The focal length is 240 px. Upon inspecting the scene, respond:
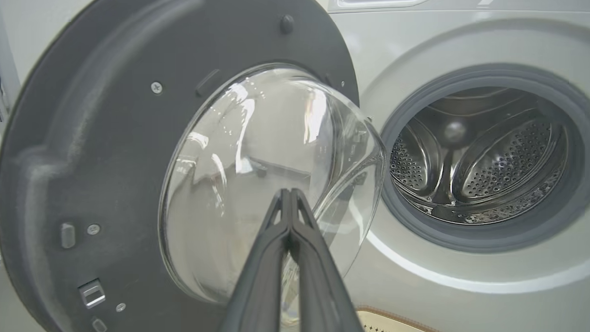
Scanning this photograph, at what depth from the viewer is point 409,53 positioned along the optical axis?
37.4 centimetres

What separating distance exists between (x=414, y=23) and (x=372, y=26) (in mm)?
63

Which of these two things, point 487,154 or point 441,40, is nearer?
point 441,40

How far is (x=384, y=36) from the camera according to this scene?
1.248 feet

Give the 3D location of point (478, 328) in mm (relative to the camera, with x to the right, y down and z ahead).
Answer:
(365, 323, 471)

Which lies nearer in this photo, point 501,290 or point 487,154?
point 501,290

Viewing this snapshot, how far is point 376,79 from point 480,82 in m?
0.151

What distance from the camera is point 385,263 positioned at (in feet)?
1.717

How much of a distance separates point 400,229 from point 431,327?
0.771 ft

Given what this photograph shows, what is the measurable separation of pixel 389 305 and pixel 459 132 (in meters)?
0.504

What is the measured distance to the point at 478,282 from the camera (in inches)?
18.07

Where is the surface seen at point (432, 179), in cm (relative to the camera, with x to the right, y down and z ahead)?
(41.3, 4.1, 72.6)

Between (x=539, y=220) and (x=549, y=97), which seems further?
(x=539, y=220)

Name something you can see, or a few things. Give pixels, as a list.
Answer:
- washing machine door [99, 161]

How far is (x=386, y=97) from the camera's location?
0.426 meters

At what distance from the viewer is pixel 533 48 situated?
30.5cm

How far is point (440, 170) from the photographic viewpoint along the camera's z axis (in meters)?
0.724

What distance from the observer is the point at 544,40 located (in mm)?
296
